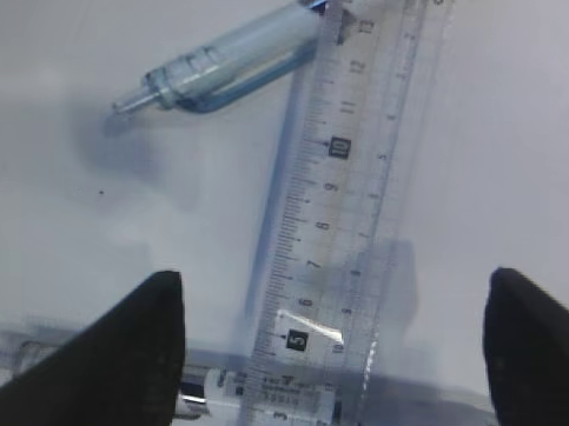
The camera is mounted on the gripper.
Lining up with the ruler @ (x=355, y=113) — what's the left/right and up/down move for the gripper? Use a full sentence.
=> The lateral and vertical move bringing the gripper in line with the ruler is 5 mm right and 32 mm up.
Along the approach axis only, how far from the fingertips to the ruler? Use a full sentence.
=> The approach-axis offset between the TCP and the ruler is 35 mm.
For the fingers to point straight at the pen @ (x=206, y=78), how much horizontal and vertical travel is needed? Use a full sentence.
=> Getting the TCP in line with the pen @ (x=206, y=78) takes 31 mm left and 40 mm up.
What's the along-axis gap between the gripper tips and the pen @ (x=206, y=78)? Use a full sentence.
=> Along where the gripper points, the separation between its tips and the pen @ (x=206, y=78) is 39 mm.
